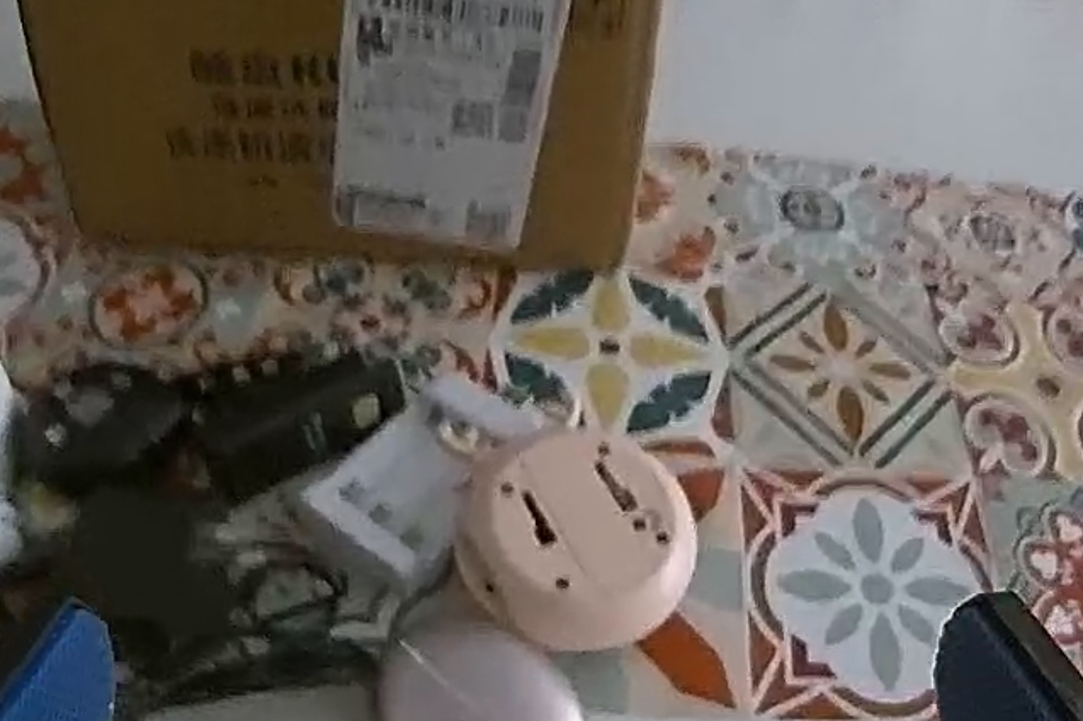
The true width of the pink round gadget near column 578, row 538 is 0.070 m.
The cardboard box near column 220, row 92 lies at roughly 0.374 m from the camera.
